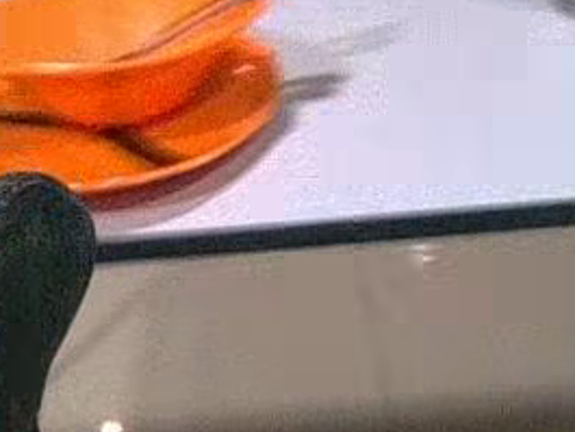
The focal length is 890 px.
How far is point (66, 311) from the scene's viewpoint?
3.78 inches

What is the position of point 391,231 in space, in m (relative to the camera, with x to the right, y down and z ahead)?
(0.046, 0.007, 0.393)

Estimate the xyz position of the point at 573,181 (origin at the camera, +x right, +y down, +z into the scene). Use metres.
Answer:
(0.130, -0.016, 0.401)

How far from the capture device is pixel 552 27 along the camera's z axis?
571mm

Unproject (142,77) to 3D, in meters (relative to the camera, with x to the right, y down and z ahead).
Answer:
(-0.072, -0.069, 0.437)

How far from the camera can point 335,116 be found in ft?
1.588

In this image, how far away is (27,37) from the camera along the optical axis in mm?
523

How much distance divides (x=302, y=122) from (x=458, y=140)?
86 mm

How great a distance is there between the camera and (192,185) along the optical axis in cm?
42.8

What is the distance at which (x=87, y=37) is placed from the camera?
0.540 m

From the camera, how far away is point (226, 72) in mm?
516

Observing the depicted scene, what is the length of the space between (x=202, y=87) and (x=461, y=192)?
0.569 ft

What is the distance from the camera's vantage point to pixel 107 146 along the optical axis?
0.460m

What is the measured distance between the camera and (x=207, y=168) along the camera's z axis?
44.3 centimetres
